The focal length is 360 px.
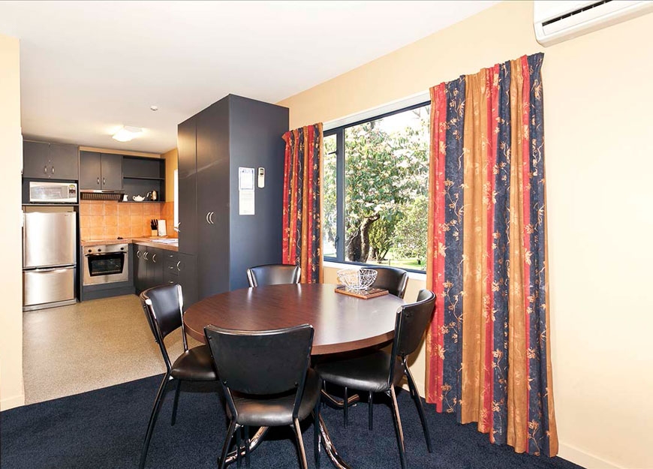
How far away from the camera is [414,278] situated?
8.86ft

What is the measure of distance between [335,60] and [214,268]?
2.25 meters

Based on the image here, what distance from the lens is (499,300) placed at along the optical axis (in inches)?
81.6

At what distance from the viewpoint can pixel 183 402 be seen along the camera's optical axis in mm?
2525

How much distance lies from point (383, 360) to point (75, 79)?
3.56 meters

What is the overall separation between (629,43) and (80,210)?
690 centimetres

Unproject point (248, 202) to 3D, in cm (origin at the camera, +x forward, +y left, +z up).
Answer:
(359, 77, 32)

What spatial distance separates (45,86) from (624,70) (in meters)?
4.44

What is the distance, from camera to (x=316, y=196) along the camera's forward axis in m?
3.35

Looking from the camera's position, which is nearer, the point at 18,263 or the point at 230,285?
the point at 18,263

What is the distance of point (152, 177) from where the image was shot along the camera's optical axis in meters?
6.51

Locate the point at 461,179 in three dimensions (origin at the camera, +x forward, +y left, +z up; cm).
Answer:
(226, -84, 34)

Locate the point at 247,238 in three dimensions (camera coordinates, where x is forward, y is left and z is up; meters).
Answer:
(3.59, 0.79, -0.04)

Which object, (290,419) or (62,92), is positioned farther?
(62,92)

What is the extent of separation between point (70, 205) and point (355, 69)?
505cm

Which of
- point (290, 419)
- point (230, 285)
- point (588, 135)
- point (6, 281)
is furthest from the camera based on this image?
point (230, 285)

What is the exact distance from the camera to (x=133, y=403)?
2525 mm

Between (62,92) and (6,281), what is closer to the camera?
(6,281)

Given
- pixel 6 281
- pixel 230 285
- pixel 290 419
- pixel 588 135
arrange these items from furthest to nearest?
pixel 230 285, pixel 6 281, pixel 588 135, pixel 290 419

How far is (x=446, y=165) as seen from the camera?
2.33m

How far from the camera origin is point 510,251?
6.56ft

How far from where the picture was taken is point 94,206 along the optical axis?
6.14 m

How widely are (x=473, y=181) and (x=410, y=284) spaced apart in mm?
907
